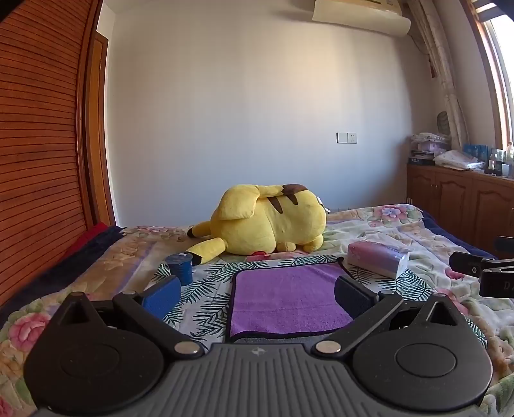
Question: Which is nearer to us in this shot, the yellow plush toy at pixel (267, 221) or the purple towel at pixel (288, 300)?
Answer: I'd say the purple towel.

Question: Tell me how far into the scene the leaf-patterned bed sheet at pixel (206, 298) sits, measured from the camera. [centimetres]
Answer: The depth is 48.1 cm.

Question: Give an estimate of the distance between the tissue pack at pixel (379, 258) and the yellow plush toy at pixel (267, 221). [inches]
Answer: Best guess: 13.9 in.

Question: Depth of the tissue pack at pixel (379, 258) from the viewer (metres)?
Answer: Estimated at 0.518 m.

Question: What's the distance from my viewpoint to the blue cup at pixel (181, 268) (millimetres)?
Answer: Its depth is about 520 mm.

